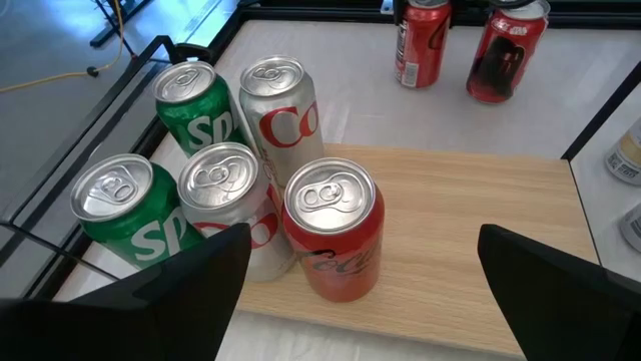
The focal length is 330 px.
- I'm about to grab the red can located at (335, 206). How wide is it?
A. 5.7 centimetres B. 8.4 centimetres
- A. 5.7 centimetres
- Would you say the Diet Coke can located at (278, 105) or the red can located at (335, 206) is farther from the camera?
A. the Diet Coke can B. the red can
- A. the Diet Coke can
